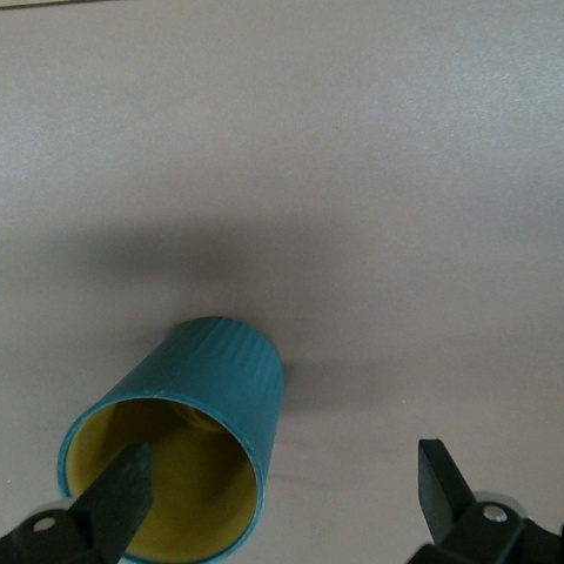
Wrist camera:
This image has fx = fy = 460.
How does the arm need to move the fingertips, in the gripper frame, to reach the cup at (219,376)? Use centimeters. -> Left 3 cm, up 2 cm, forward 3 cm
